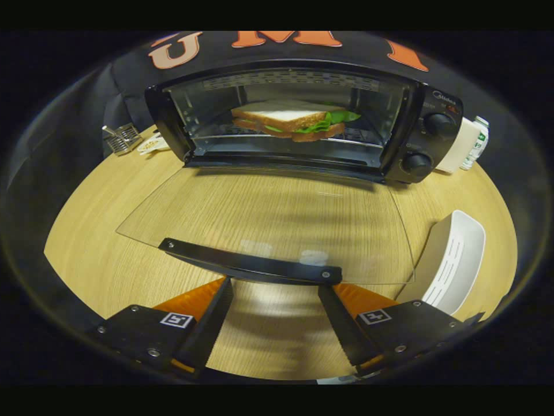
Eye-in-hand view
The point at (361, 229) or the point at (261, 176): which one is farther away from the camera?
point at (261, 176)

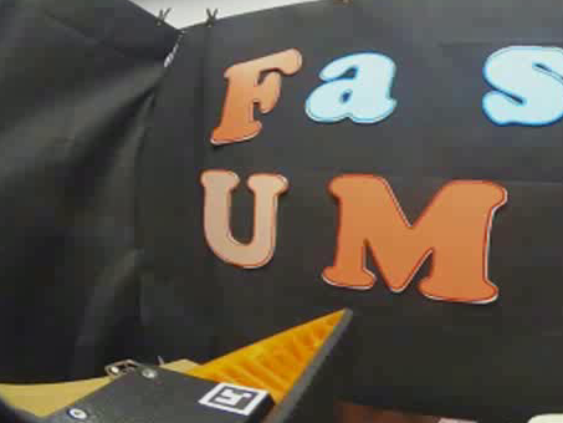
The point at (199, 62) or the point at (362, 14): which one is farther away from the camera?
point at (199, 62)

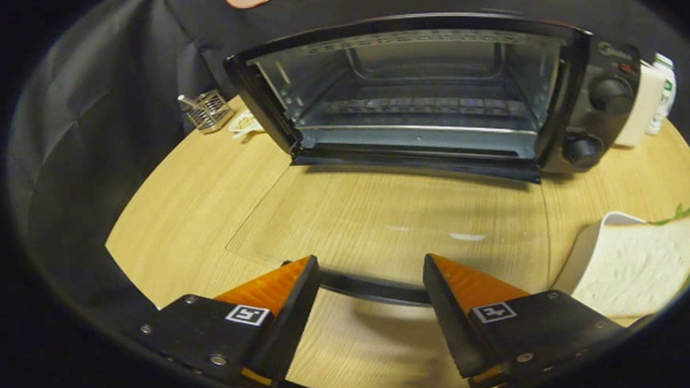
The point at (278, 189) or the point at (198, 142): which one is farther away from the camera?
point at (198, 142)

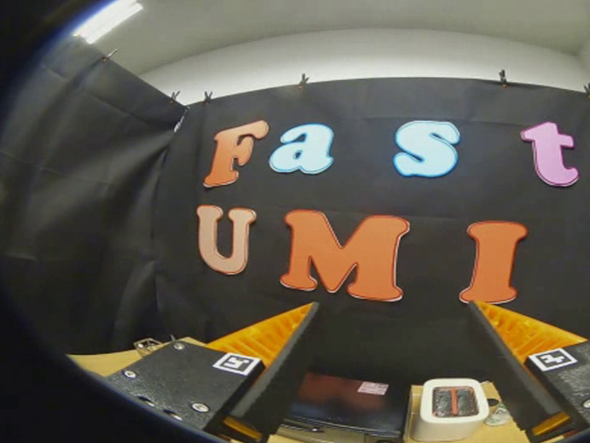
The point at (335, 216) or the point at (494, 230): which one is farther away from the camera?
point at (335, 216)

